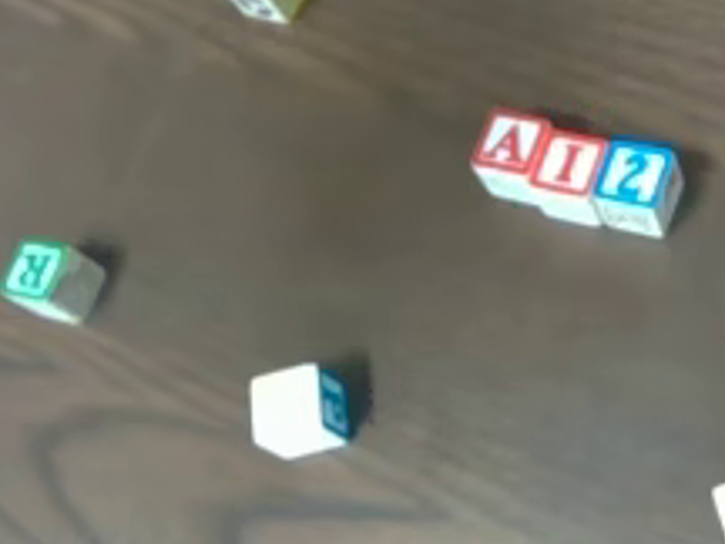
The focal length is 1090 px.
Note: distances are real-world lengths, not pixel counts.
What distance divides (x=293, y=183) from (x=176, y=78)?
109 mm

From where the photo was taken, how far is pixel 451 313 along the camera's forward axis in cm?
50.2

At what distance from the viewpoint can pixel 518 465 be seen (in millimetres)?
460

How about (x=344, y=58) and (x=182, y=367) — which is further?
(x=344, y=58)

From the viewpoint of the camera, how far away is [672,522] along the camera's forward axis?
1.387 ft

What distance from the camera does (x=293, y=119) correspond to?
1.925 feet

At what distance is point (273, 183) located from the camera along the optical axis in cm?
57.5

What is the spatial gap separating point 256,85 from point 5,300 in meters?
0.17

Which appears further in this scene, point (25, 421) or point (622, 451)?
point (25, 421)

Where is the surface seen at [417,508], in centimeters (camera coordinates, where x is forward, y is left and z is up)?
(47.2, -2.5, -10.1)

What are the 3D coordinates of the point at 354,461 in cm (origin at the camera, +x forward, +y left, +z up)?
(49.3, 0.1, -8.4)

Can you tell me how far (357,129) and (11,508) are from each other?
244mm

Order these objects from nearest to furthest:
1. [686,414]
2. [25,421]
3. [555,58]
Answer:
1. [686,414]
2. [555,58]
3. [25,421]

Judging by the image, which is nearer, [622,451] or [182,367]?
[622,451]

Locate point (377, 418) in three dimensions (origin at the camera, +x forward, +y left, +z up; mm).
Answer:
(497, -9, -65)

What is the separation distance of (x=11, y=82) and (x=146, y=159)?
0.12 m

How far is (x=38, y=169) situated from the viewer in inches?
25.36

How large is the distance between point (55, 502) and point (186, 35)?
0.26 metres

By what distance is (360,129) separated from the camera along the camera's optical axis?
56.7 cm

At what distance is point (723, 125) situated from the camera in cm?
48.2

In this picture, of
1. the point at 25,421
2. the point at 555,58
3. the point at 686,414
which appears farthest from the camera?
the point at 25,421

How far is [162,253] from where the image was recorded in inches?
23.07

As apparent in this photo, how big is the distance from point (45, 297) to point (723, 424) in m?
0.33
